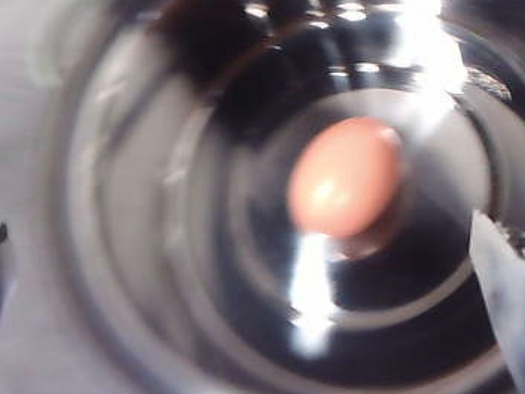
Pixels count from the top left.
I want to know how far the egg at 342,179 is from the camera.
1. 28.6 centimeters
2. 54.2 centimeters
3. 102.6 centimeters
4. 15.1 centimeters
1
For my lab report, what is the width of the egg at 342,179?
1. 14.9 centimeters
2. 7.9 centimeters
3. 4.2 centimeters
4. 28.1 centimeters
3
